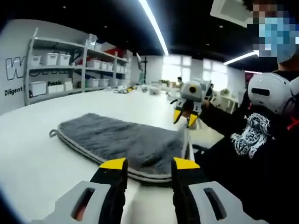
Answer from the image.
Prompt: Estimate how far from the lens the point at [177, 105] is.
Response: 36.3 cm

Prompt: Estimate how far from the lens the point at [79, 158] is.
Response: 17.1 cm

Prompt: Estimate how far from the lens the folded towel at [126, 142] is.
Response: 23.1 cm

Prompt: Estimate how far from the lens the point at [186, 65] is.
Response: 526.4 cm

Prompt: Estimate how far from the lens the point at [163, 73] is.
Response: 565.3 cm

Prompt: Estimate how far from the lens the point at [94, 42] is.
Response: 226.0 cm

